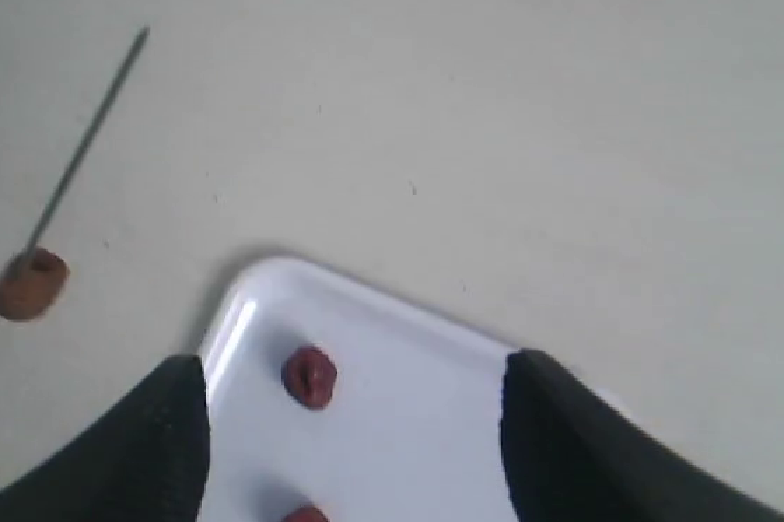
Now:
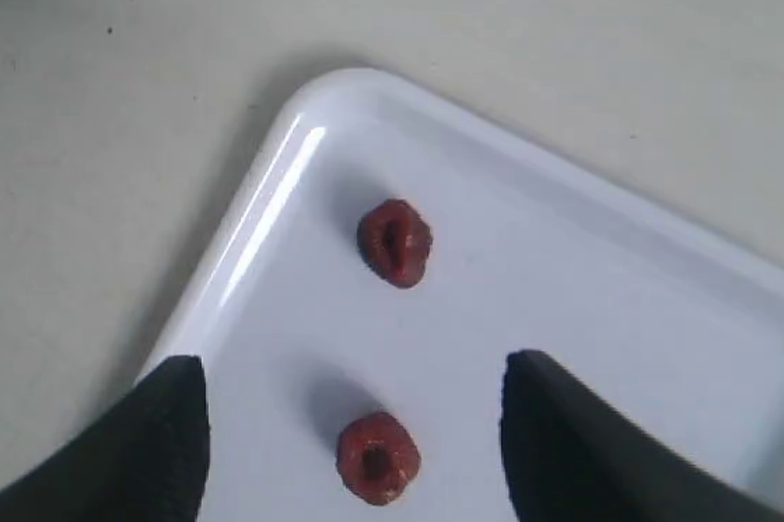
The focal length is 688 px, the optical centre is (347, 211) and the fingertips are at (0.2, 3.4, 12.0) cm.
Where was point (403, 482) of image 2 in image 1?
out of view
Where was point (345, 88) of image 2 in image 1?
[272, 272]
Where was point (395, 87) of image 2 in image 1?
[305, 268]
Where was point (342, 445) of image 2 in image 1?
out of view
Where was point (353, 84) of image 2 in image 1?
[278, 269]
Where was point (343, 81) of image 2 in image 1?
[270, 267]
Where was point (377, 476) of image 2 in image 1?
out of view
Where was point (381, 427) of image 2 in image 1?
[307, 517]
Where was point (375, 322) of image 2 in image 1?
[300, 438]
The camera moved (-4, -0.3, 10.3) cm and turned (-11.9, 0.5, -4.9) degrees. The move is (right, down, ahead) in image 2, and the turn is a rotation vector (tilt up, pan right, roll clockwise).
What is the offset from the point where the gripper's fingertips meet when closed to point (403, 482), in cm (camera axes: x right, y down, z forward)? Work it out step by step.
Same point in image 1: out of view, so can't triangulate
Estimated depth: about 21.3 cm
Right of the camera = (x - centre x) * depth / focal length = (403 - 347) * 21.3 / 688 = 1.7 cm
Down from the camera = (y - centre y) * depth / focal length = (482 - 211) * 21.3 / 688 = 8.4 cm
From the fingertips = (right, down, depth) - fingertips = (1.7, 8.4, 21.3) - (0.2, 3.4, 12.0) = (1.5, 5.0, 9.3) cm
Between the fingers? no
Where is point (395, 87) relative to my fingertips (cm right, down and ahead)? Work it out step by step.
Same point in image 1: (305, 268)
Lens distortion: small
Corrected for the turn = (305, 268) rotated by (11.9, -0.5, 4.9) degrees = (300, 121)
Disparity in x = 300 - 395 = -95 px
Pixels from centre = 300 - 347 = -47 px
Depth = (focal length * move right - pixels from centre * move ahead) / disparity = (688 * (-4) - (-47) * 10.3) / (-95) = (-2752 - (-484.1)) / (-95) = -2267.9 / (-95) = 23.9 cm
Right of the camera = (x - centre x) * depth / focal length = (395 - 347) * 23.9 / 688 = 1.7 cm
Down from the camera = (y - centre y) * depth / focal length = (87 - 211) * 23.9 / 688 = -4.3 cm
From the fingertips = (right, down, depth) - fingertips = (1.7, -4.3, 23.9) - (0.2, 3.4, 12.0) = (1.5, -7.7, 11.9) cm
Between the fingers? no
